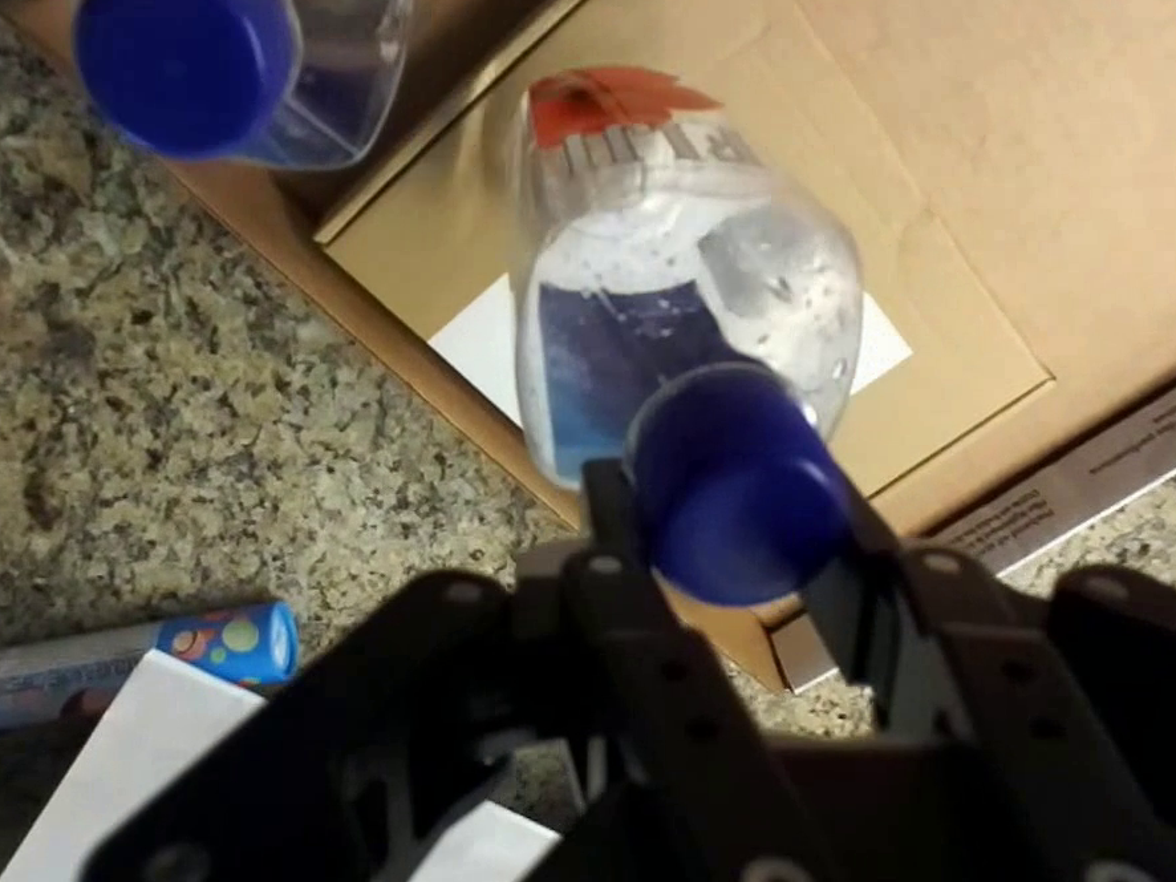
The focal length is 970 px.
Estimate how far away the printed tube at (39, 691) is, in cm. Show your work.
True size ≈ 3.4 cm
Opposite edges: (32, 645), (45, 722)
Apparent size = √((45 − 32)² + (722 − 645)²) = 78 px
Distance = focal length × true size / apparent size = 970 × 3.4 / 78 = 42.3 cm
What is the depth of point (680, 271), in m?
0.186
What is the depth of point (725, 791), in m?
0.079
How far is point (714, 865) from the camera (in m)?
0.071
